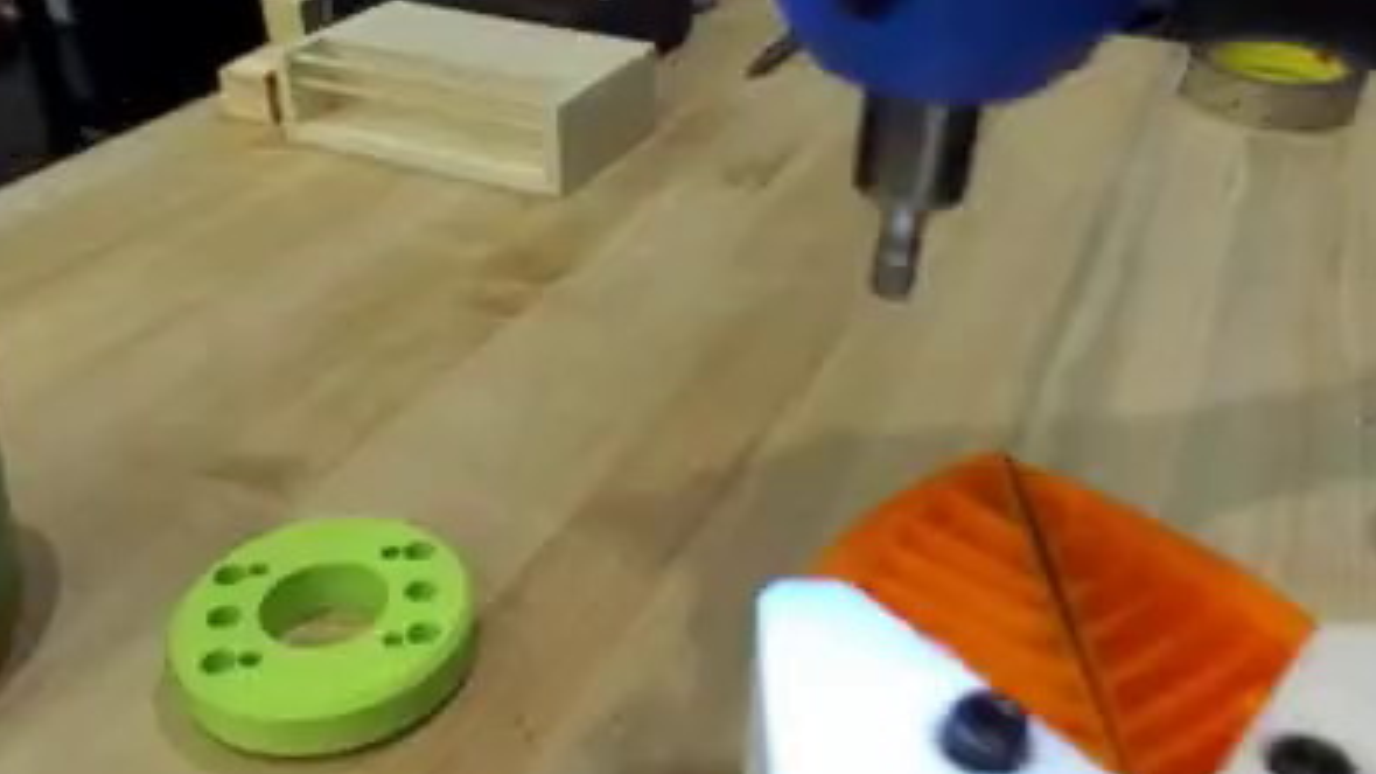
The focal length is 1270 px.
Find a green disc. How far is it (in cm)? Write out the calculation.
Location: (327, 625)
Opposite edges: (169, 637), (470, 637)
Apparent size = 470 − 169 = 301 px
Actual size ≈ 8.7 cm
Distance = focal length × actual size / apparent size = 1270 × 8.7 / 301 = 36.7 cm
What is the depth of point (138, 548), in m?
0.43
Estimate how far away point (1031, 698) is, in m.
0.12
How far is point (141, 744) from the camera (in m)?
0.36
